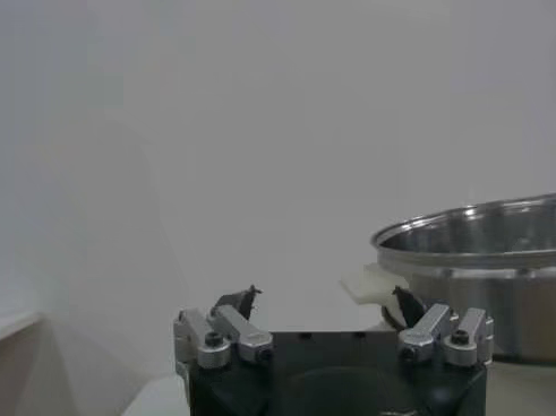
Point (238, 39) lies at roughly six hundred twenty-two millimetres from the camera.
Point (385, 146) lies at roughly six hundred twenty-seven millimetres from the camera.
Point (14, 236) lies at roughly six hundred eighty-two millimetres from the camera.
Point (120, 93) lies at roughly six hundred forty-two millimetres from the camera.
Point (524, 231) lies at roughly four hundred twenty-two millimetres from the camera.
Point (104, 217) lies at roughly six hundred seventy-one millimetres from the camera.
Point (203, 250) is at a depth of six hundred sixty-eight millimetres.
